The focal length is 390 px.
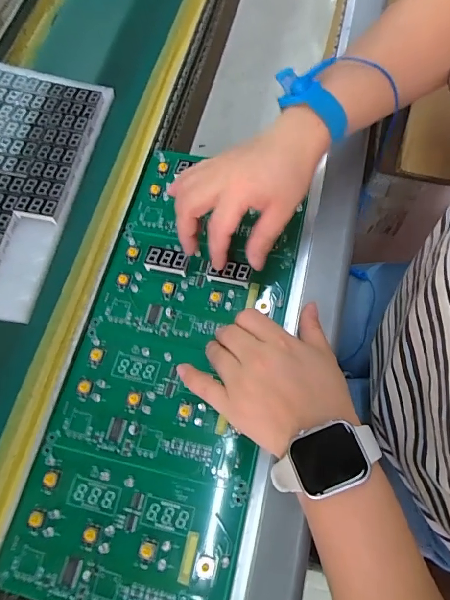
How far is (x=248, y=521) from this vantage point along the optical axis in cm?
27.4

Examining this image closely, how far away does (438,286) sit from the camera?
0.265 m

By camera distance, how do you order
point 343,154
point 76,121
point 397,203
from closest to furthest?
point 343,154 → point 76,121 → point 397,203

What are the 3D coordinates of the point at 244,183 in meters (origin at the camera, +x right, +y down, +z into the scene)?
(0.015, -0.087, 0.296)

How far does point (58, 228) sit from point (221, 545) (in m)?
0.305

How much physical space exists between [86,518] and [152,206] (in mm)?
281

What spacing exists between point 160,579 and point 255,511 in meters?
0.083

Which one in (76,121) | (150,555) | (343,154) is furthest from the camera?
(76,121)

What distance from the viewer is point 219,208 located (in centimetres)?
30.5

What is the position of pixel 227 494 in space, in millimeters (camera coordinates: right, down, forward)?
(2, 148, 288)

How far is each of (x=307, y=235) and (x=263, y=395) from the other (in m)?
0.177

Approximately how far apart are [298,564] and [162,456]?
125mm

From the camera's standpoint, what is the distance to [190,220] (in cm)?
32.0

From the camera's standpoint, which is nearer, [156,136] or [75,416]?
[75,416]

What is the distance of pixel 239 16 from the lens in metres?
0.630

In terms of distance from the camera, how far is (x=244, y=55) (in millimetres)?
593

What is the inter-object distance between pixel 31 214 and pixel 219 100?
0.336 meters

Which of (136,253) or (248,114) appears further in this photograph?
(248,114)

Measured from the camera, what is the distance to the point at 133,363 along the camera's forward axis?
33.4cm

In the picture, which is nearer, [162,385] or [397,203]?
[162,385]

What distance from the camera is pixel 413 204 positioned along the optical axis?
2.322 ft

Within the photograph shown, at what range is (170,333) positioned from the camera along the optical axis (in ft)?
1.128

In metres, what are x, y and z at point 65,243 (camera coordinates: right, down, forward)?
(-0.151, -0.053, 0.377)
